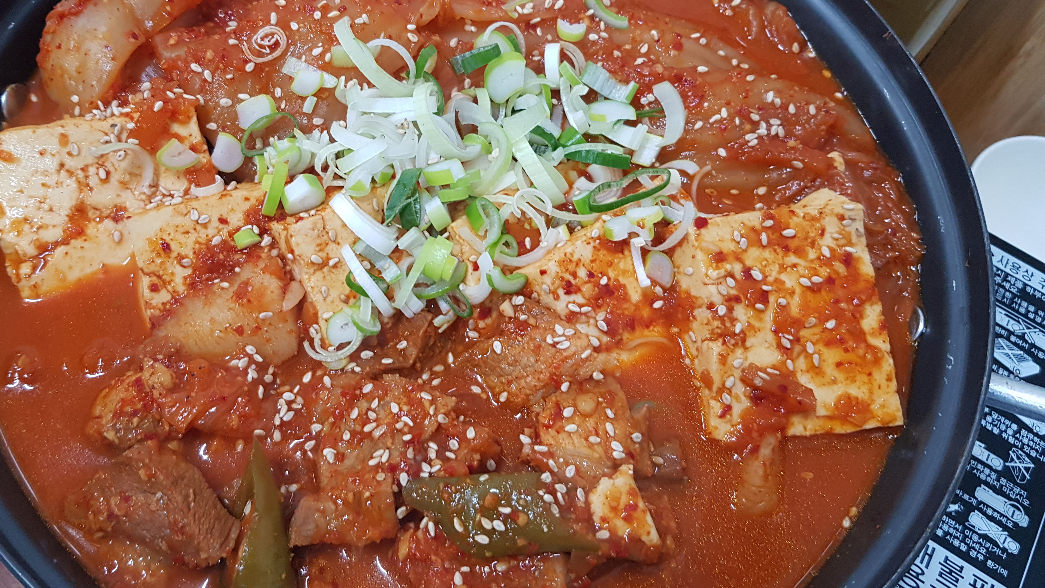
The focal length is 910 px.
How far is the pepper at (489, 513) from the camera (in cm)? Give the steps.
Edges: (403, 488), (598, 549)
Physical size ≈ 4.6 cm
Size in the image = √((598 - 403)² + (549 - 488)²) = 204 px
Depth = focal length · physical size / size in the image = 910 · 4.6 / 204 = 20.5 cm
